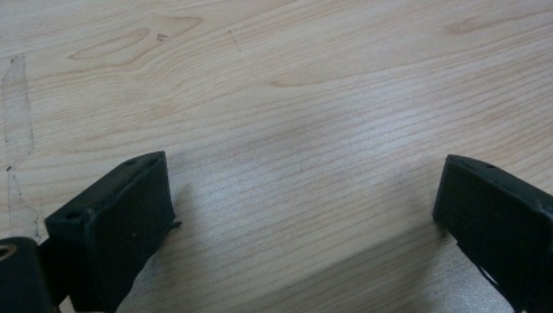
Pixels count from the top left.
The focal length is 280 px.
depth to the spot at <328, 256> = 115 millimeters
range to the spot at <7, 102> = 139 millimeters
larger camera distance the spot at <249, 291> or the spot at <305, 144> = the spot at <305, 144>
